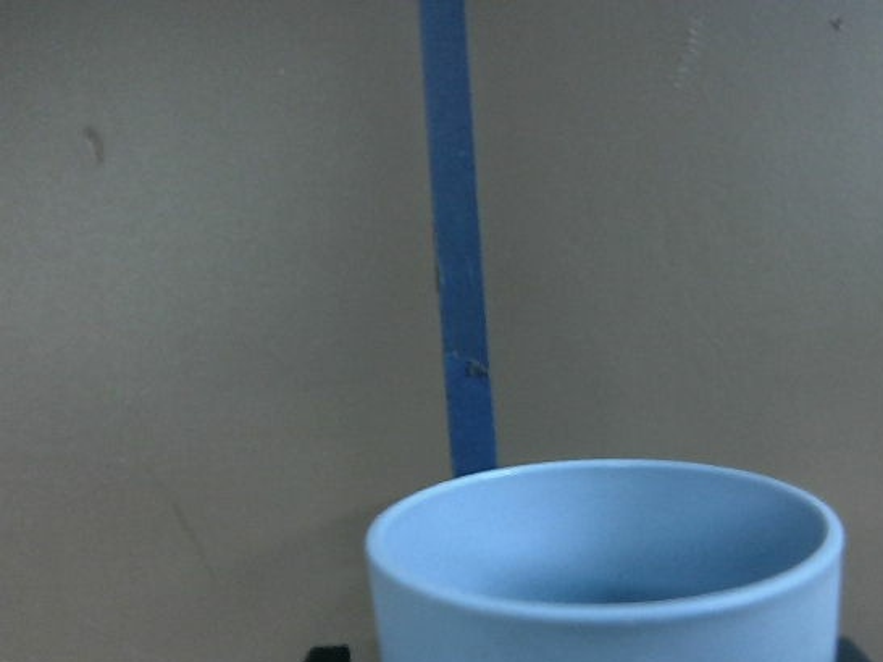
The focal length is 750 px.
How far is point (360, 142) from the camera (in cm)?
16.2
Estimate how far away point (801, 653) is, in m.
0.13
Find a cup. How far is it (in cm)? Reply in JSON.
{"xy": [593, 617], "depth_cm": 10.7}
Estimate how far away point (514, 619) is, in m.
0.11
